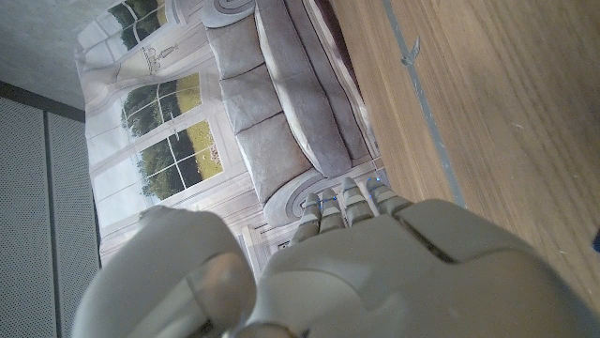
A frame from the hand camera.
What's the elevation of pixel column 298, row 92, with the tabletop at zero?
It's 15.2 centimeters up.

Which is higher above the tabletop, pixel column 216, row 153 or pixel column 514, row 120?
Pixel column 216, row 153 is higher.

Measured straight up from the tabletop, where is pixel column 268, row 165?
It's 27.9 centimeters up.

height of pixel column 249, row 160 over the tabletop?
Its height is 32.5 centimeters.

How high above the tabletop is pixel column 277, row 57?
Its height is 18.6 centimeters.

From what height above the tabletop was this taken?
It's 13.1 centimeters up.

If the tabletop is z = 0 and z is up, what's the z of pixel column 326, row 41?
Its height is 4.1 centimeters.

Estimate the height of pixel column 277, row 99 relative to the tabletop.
It's 21.2 centimeters up.

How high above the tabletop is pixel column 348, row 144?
Its height is 6.6 centimeters.

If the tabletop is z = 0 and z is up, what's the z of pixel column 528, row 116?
Its height is 0.0 centimeters.

